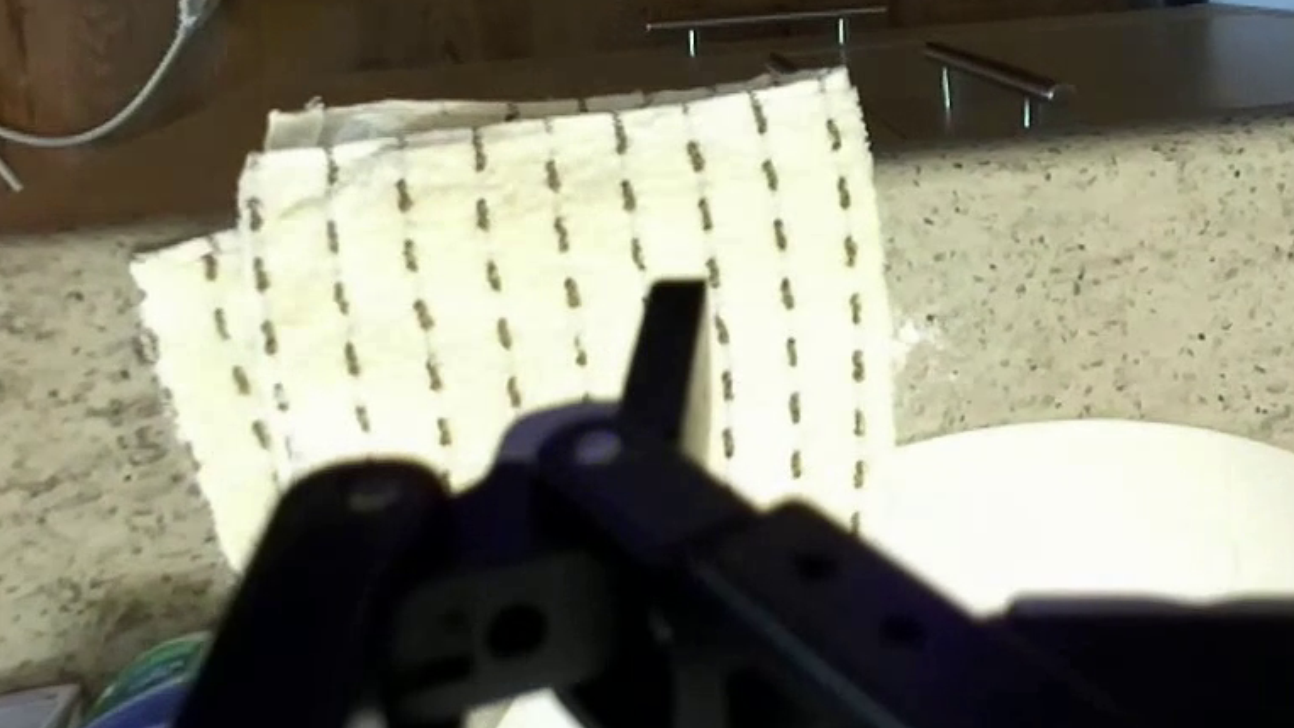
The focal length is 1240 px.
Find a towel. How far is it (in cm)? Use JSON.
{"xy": [409, 304], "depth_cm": 39.1}
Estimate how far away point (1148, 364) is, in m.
0.44
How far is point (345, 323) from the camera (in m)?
0.39
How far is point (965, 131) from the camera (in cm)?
43.7
